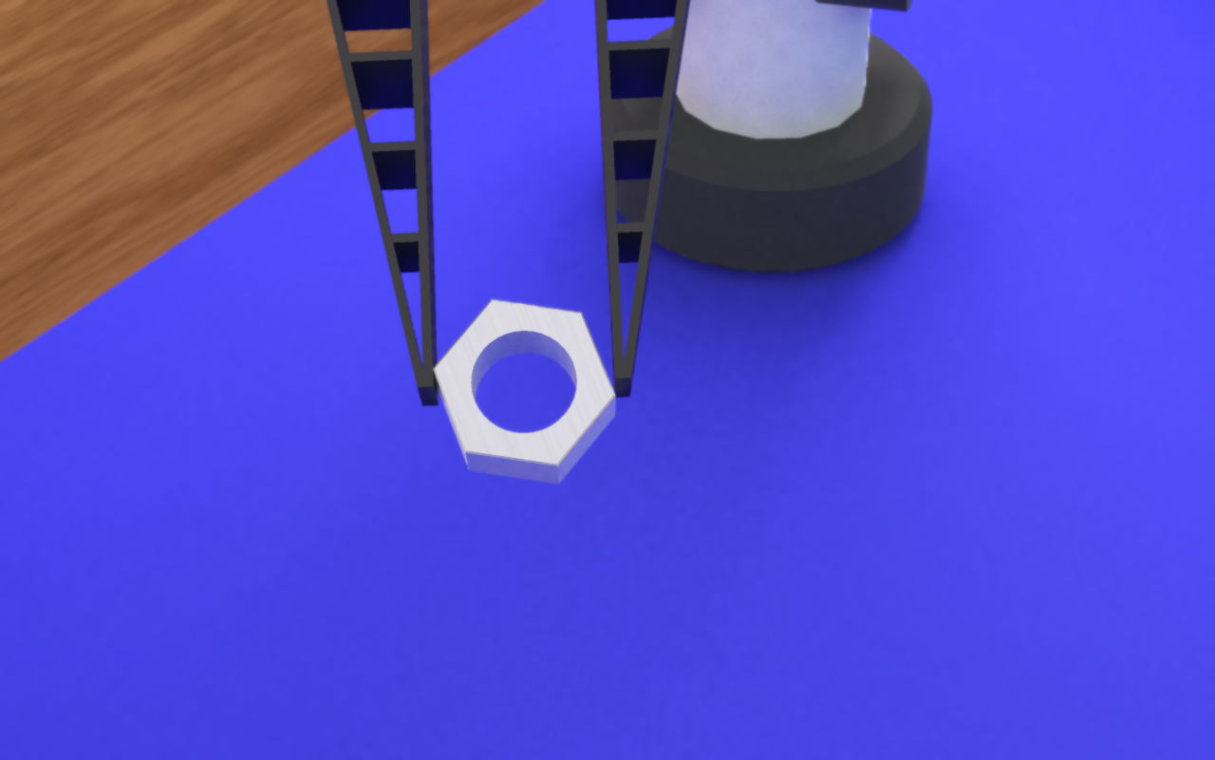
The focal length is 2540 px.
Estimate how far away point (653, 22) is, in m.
0.82
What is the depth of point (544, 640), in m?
0.60
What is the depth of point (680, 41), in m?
0.42
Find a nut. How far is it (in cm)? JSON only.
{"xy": [511, 337], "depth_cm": 41.1}
